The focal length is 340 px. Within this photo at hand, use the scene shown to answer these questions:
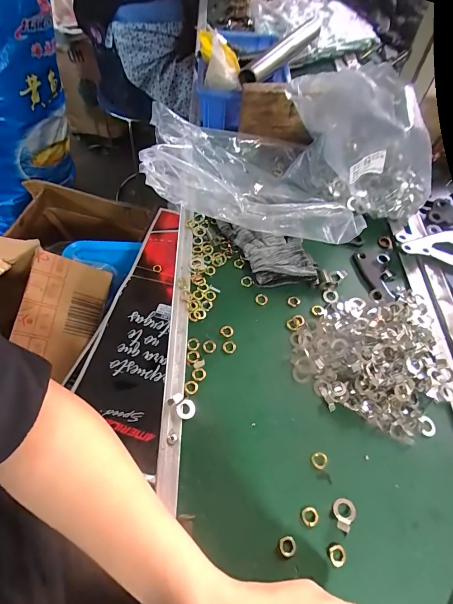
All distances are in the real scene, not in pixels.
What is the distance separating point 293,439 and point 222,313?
0.139 meters

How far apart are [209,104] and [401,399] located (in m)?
0.459

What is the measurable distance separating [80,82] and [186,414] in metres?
1.492

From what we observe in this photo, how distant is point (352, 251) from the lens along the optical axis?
406 millimetres

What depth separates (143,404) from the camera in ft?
1.403

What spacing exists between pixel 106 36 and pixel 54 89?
337 millimetres

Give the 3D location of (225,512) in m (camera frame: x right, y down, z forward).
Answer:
(-0.001, 0.167, 0.270)

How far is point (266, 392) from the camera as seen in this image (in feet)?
1.042

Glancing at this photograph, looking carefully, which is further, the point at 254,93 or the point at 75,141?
the point at 75,141

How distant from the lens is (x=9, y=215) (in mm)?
1161

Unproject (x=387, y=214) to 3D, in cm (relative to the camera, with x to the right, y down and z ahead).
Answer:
(19.1, -10.4, 40.5)

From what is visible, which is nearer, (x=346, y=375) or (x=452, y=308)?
(x=346, y=375)

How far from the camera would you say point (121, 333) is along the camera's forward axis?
1.533ft

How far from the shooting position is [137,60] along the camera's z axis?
0.863 meters

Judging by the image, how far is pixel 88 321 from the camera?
50.5cm

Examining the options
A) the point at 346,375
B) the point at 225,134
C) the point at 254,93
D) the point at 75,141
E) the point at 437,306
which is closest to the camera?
the point at 346,375

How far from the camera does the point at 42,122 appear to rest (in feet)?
3.420

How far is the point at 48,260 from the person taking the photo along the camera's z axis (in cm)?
49.5

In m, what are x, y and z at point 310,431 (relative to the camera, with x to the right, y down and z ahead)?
(0.074, 0.115, 0.300)

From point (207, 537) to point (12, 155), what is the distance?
1.183m

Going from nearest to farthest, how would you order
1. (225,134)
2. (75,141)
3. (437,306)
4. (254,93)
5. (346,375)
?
(346,375) → (437,306) → (254,93) → (225,134) → (75,141)

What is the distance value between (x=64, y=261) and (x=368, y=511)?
48.2 centimetres
